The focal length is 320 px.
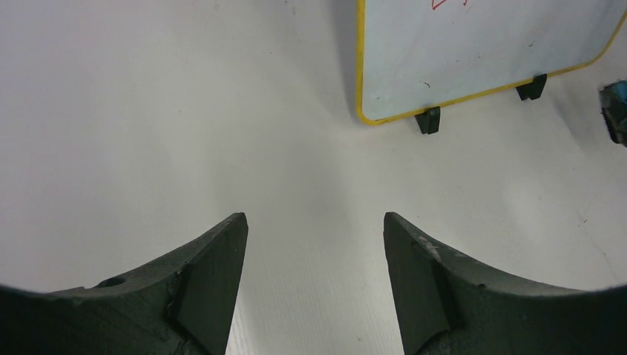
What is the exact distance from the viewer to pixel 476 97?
1.214ft

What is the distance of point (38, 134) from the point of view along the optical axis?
0.990 feet

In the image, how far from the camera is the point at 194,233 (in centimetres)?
30.7

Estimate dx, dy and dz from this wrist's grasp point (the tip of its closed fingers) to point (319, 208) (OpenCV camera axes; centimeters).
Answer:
(0.2, 1.3, 18.4)

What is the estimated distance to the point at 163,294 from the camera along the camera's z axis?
6.9cm

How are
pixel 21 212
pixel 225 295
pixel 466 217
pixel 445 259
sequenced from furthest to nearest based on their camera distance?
pixel 466 217, pixel 21 212, pixel 225 295, pixel 445 259

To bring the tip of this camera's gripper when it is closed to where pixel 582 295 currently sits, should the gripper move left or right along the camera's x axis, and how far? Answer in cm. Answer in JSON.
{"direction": "right", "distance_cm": 3.7}

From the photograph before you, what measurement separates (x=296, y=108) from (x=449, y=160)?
18.8cm

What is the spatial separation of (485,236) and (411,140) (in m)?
0.137

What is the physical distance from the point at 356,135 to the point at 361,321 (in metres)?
0.195

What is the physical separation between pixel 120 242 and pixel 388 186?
271 millimetres

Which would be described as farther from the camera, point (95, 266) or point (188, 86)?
point (188, 86)

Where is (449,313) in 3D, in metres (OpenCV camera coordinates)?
(0.031, 0.032, 0.075)

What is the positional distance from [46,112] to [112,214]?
121 millimetres

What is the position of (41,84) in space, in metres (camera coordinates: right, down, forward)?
(-0.274, -0.093, 0.312)

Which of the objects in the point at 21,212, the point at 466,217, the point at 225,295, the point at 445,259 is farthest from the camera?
the point at 466,217

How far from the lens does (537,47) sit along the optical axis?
0.354 metres

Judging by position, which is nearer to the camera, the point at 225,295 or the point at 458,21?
the point at 225,295

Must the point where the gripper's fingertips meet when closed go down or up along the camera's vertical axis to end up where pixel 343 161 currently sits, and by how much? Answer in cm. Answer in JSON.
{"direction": "up", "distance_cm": 3.7}

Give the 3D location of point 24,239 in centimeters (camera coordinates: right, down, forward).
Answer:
(-26.2, 5.4, 28.1)

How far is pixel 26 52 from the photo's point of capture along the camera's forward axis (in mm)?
316

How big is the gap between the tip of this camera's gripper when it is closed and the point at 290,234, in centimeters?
17.9

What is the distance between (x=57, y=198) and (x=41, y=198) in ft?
0.041

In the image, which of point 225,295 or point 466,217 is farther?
point 466,217

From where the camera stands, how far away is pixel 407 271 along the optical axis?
110 millimetres

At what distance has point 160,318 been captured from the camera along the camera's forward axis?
6.7cm

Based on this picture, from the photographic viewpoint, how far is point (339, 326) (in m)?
0.312
